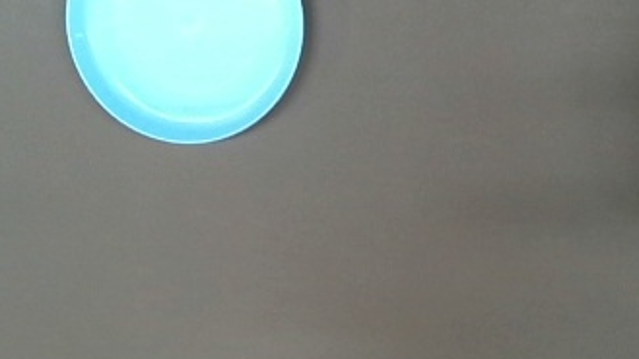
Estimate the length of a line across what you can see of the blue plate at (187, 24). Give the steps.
Real span ≈ 18.3 cm
Edge pixels: (67, 21), (302, 21)
Apparent span = 302 - 67 = 235 px
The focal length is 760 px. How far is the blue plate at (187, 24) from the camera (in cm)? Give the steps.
Depth = focal length × real span / apparent span = 760 × 18.3 / 235 = 59.2 cm
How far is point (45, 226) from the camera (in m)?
0.635
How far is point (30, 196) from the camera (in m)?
0.631
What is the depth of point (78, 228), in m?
0.633
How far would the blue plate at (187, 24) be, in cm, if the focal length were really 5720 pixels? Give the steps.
Depth = focal length × real span / apparent span = 5720 × 18.3 / 235 = 445.4 cm
